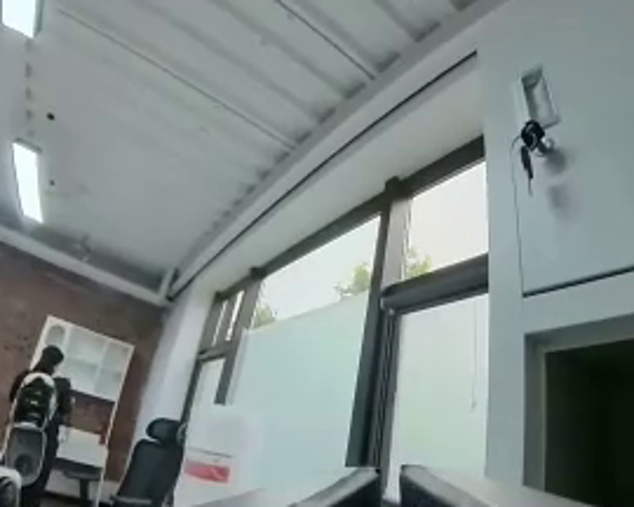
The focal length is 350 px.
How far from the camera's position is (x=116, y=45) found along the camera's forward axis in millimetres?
1772

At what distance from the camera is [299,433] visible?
5.636ft

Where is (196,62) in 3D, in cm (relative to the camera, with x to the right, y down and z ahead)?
(-66.7, -102.2, 182.1)

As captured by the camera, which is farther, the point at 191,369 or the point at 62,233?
the point at 62,233

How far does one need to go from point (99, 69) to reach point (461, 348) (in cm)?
242.5

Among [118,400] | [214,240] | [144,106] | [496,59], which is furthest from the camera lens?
[118,400]

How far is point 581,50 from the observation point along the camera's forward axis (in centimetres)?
28.6

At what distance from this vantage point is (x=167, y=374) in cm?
332.2

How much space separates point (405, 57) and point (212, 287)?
3004 mm

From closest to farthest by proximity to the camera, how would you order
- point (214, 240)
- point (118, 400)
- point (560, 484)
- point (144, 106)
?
point (560, 484) → point (144, 106) → point (214, 240) → point (118, 400)

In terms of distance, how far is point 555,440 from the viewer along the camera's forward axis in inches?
8.08

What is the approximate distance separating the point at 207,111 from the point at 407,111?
1228 mm

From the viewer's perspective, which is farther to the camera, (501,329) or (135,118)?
(135,118)

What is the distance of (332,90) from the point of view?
183.1 cm

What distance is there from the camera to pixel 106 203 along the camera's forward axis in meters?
3.191

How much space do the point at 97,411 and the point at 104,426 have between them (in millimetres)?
172

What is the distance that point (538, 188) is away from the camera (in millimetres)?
269

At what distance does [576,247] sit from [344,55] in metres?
1.717

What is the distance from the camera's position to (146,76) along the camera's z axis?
193.6cm

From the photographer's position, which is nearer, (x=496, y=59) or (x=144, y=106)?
(x=496, y=59)

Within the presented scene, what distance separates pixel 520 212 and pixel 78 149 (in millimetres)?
3182

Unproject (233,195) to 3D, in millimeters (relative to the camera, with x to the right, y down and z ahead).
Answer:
(-654, -451, 2819)

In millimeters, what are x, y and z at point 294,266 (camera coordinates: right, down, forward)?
(-169, 95, 2679)
